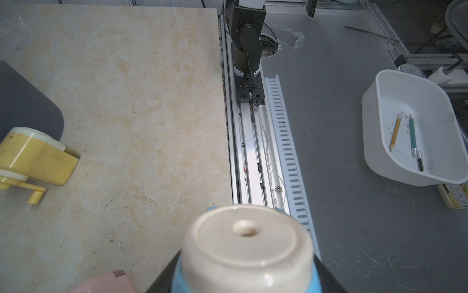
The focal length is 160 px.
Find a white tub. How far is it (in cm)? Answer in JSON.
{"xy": [398, 93], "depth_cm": 41.2}
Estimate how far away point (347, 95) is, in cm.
43.1
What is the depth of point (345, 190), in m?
0.330
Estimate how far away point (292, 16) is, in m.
0.549
